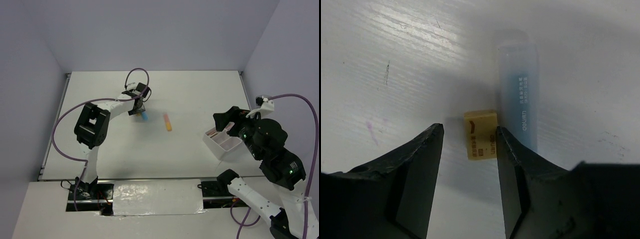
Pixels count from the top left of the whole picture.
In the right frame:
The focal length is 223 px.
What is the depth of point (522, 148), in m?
0.101
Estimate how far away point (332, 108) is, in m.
0.159
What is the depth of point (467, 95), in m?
0.155
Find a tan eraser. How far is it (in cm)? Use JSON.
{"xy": [480, 142], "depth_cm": 15.3}
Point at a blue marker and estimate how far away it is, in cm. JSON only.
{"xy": [518, 101], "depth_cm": 14.5}
